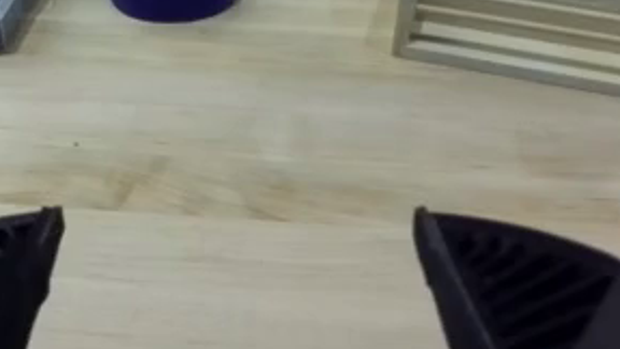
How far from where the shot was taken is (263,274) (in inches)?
14.86

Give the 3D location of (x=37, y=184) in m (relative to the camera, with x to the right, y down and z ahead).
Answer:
(-0.147, 0.005, 0.412)

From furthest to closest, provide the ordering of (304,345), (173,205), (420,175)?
1. (420,175)
2. (173,205)
3. (304,345)

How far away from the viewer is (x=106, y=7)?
555mm

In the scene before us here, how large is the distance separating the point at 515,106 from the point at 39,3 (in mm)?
335

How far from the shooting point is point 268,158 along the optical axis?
1.445ft

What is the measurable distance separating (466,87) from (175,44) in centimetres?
19.2

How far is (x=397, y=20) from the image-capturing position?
518 mm

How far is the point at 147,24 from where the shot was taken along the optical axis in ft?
1.774

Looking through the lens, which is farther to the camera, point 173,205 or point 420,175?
point 420,175

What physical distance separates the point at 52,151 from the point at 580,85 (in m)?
0.323

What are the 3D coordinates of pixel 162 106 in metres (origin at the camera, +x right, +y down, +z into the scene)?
(-0.090, -0.041, 0.471)

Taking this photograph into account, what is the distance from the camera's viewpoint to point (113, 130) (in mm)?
450

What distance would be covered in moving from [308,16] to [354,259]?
232mm

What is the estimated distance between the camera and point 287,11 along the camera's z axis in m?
0.565

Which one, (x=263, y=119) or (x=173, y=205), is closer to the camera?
(x=173, y=205)

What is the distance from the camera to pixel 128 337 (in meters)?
0.343

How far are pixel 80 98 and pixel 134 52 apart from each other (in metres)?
0.060

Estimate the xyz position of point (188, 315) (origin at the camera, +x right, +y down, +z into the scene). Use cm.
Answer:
(-5.6, 6.4, 35.5)

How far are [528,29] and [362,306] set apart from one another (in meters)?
0.239

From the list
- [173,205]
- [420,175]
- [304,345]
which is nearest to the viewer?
[304,345]

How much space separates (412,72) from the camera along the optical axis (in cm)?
51.6
